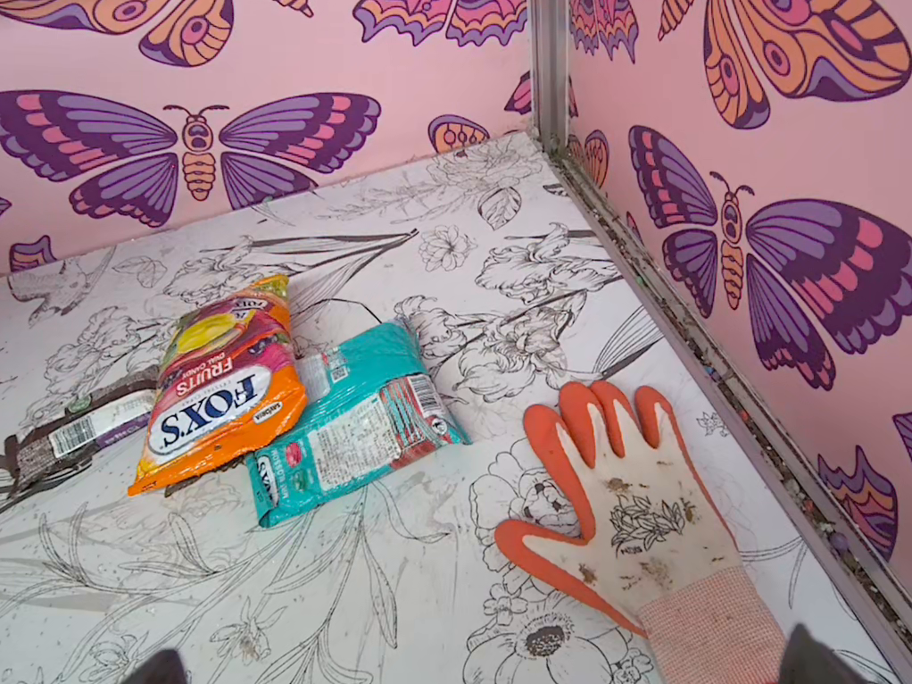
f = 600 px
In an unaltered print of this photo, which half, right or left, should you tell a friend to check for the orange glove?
Right

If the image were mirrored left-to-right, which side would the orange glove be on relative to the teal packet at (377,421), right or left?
Left

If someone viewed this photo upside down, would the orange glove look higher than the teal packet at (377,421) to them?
Yes

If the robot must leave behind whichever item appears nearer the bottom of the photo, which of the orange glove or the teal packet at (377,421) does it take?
The teal packet

